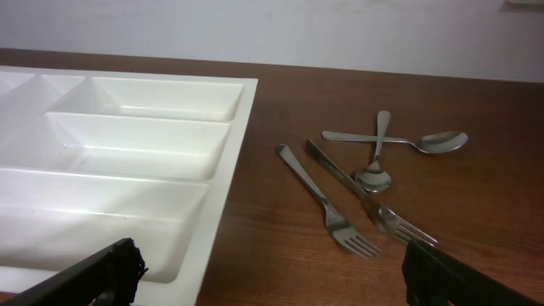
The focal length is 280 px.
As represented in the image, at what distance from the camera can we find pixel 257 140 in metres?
0.389

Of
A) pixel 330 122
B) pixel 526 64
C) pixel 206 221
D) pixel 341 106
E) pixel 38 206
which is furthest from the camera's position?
pixel 526 64

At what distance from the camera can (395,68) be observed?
1.873ft

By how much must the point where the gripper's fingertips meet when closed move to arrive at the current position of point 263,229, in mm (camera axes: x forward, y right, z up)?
(183, -5, -44)

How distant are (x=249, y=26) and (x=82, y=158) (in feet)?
1.267

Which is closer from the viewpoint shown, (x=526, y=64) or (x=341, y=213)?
(x=341, y=213)

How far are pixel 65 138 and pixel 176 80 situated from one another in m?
0.168

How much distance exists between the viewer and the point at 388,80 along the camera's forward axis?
54.9 cm

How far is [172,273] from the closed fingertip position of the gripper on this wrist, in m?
0.182

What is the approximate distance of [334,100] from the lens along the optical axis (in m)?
0.481

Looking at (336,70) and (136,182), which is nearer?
(136,182)

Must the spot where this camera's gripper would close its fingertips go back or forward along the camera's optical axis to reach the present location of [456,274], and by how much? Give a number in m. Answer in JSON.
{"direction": "back", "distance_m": 0.026}

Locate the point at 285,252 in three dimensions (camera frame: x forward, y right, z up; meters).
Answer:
(0.259, 0.015, -0.094)

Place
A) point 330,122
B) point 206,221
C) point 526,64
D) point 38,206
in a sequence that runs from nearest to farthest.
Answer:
1. point 206,221
2. point 38,206
3. point 330,122
4. point 526,64

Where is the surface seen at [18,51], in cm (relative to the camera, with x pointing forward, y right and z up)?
(63.0, -57.8, 23.2)

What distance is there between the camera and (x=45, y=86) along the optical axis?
0.432 meters

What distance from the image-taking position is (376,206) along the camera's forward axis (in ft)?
0.994

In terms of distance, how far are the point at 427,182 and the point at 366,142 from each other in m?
0.094

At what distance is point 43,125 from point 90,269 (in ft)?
1.199

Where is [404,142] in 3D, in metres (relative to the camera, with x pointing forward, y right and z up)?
(0.390, 0.191, 0.014)

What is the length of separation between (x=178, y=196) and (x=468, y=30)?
590mm

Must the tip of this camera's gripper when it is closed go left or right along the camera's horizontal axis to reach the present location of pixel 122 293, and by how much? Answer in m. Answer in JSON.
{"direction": "left", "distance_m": 0.045}

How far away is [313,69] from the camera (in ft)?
1.900

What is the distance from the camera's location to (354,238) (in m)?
0.271

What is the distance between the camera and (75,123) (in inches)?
13.86

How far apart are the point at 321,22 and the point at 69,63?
0.536m

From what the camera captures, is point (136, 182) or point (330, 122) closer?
point (136, 182)
